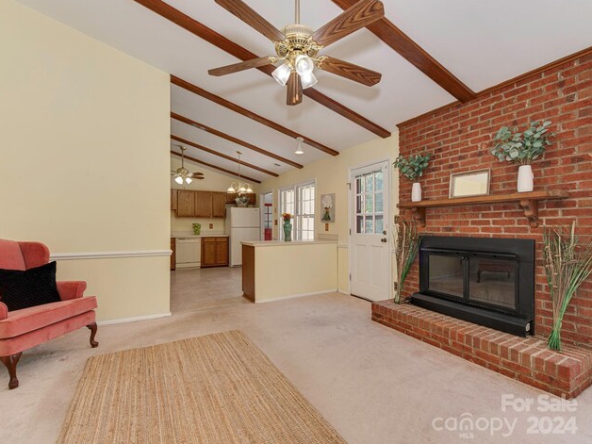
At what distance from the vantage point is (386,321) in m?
3.30

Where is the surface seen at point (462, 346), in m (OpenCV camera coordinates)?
(1.47, 1.10, 2.52)

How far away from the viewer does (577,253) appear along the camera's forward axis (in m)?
2.22

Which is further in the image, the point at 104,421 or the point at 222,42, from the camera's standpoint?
the point at 222,42

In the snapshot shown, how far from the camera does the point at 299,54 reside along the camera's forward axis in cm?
185

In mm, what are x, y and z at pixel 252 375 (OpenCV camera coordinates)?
(-344, 1204, 2243)

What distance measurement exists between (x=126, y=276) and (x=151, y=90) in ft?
7.85

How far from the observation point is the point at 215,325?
338 centimetres

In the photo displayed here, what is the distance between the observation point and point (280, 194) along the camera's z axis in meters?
7.30

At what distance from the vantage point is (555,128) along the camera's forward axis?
2.37 meters

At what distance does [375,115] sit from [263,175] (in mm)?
4519

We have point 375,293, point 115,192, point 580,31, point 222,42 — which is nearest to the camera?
point 580,31

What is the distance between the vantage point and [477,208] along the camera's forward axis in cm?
295

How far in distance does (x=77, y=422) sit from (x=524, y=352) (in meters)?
3.04

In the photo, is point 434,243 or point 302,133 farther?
point 302,133

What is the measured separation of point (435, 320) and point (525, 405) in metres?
1.02

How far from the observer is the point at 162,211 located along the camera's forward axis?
12.5 ft

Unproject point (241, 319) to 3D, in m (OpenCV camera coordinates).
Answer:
(-0.68, 1.22, 3.61)

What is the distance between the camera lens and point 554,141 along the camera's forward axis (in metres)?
2.37

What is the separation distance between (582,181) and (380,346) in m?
2.14

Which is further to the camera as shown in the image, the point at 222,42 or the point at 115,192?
the point at 115,192

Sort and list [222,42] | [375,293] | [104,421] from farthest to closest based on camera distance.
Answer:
[375,293], [222,42], [104,421]

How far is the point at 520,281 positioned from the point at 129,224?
14.0ft
